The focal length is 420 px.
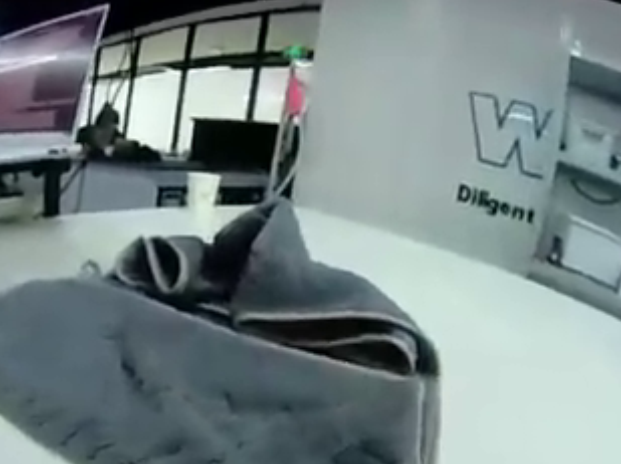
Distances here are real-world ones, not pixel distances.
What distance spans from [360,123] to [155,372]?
8.920ft

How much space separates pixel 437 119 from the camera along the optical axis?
2633 mm

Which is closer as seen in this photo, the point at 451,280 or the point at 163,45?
the point at 451,280

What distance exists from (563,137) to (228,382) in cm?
225.8

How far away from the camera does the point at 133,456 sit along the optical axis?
15.6cm

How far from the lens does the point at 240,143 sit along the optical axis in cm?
351.1

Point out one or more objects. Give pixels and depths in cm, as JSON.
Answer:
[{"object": "towel", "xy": [218, 390], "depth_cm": 22.3}]

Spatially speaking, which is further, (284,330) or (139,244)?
(139,244)

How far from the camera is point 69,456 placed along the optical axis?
0.157 meters

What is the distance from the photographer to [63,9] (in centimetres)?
393.6

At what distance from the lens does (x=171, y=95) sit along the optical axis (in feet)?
14.505

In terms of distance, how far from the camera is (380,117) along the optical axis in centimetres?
274.5

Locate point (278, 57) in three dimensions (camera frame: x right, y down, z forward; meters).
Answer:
(-0.234, -1.650, 3.745)

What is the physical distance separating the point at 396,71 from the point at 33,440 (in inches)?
113.49

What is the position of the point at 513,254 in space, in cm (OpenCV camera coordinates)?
(127.5, 7.2, 246.7)

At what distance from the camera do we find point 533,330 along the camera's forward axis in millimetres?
547

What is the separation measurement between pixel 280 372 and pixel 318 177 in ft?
8.751

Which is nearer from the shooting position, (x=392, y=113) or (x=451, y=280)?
(x=451, y=280)
